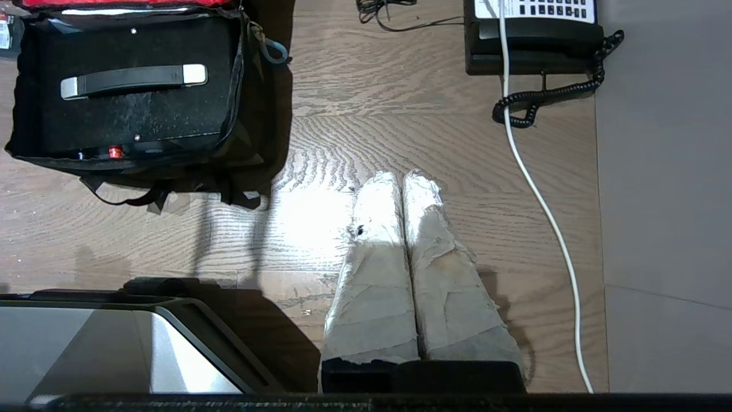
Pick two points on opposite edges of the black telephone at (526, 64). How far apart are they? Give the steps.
Physical size ≈ 21.6 cm
Opposite edges: (466, 64), (602, 64)
Apparent size = 602 − 466 = 136 px
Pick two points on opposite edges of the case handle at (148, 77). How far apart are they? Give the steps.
Physical size ≈ 20.1 cm
Opposite edges: (60, 88), (206, 71)
Apparent size = √((206 − 60)² + (88 − 71)²) = 147 px
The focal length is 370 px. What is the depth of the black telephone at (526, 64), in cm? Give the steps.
Depth = focal length × physical size ÷ apparent size = 370 × 21.6 ÷ 136 = 58.8 cm
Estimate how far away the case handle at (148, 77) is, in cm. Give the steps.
Depth = focal length × physical size ÷ apparent size = 370 × 20.1 ÷ 147 = 50.6 cm
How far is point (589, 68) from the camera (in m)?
0.608
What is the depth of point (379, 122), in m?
0.643
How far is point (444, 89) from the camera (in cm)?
64.4
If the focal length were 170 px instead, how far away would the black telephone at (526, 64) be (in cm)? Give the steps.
Depth = focal length × physical size ÷ apparent size = 170 × 21.6 ÷ 136 = 27.0 cm
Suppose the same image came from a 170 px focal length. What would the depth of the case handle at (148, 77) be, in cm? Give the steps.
Depth = focal length × physical size ÷ apparent size = 170 × 20.1 ÷ 147 = 23.2 cm
